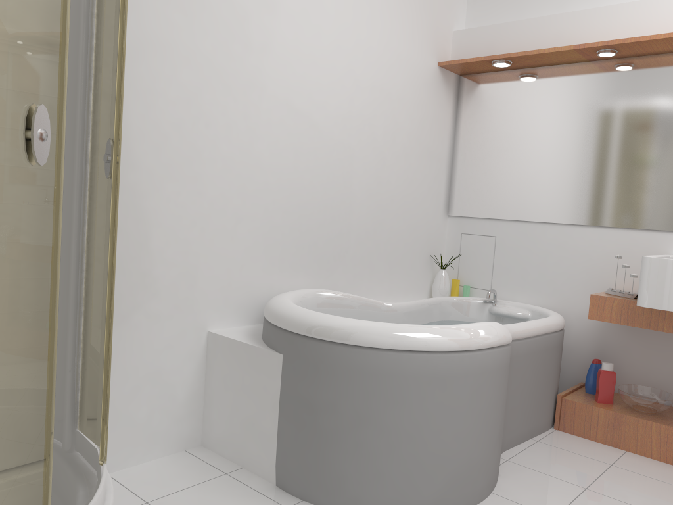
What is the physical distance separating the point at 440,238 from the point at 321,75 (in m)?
1.42

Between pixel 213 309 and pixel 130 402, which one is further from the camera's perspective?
pixel 213 309

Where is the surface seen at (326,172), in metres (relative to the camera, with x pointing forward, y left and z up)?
(2.85, 0.05, 0.39)

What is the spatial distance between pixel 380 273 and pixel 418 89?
1085 mm

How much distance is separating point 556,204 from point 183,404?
2.26 meters

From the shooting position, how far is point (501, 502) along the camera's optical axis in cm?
215

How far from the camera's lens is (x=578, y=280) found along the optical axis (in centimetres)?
322

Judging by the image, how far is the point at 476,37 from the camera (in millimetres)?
3469

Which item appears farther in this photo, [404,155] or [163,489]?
[404,155]

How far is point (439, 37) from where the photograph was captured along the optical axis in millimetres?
3467

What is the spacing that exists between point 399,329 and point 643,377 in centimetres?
178

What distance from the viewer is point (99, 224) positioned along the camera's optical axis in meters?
1.65

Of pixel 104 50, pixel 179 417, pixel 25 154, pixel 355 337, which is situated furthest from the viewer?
pixel 179 417

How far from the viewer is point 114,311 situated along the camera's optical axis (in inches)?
82.4

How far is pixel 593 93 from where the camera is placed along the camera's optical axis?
10.4 feet

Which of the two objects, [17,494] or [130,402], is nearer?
[17,494]

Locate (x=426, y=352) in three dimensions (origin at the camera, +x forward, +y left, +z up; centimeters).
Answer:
(194, -30, -33)

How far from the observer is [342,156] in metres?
2.93

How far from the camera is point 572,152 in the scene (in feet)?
10.6

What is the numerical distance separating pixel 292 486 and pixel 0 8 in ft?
5.62

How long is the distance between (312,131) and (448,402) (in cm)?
141

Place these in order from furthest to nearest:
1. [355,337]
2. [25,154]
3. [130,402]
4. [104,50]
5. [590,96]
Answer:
[590,96]
[130,402]
[355,337]
[104,50]
[25,154]

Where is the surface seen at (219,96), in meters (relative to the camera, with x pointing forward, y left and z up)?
(2.34, 0.47, 0.63)
